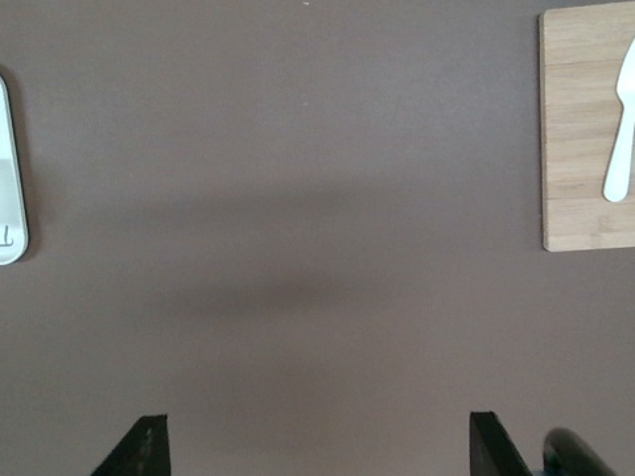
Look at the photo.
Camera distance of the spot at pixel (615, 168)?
About 49.0 centimeters
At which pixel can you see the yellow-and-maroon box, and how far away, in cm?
I can't answer that: there isn't a yellow-and-maroon box in the photo.
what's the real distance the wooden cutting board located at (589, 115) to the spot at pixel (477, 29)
About 14.0 centimeters
